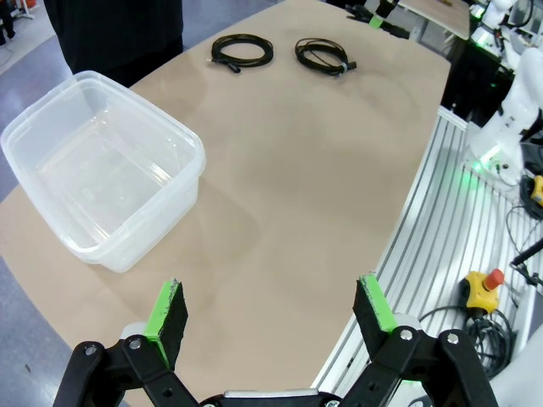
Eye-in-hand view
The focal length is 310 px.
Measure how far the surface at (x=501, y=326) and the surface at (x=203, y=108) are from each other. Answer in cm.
around 82.9cm
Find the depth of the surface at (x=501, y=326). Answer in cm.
around 54.3cm
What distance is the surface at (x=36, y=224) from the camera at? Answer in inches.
around 16.0in
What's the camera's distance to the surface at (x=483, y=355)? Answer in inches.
around 19.8in
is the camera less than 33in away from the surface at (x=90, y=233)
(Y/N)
Y
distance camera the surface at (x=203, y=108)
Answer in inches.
around 22.4in
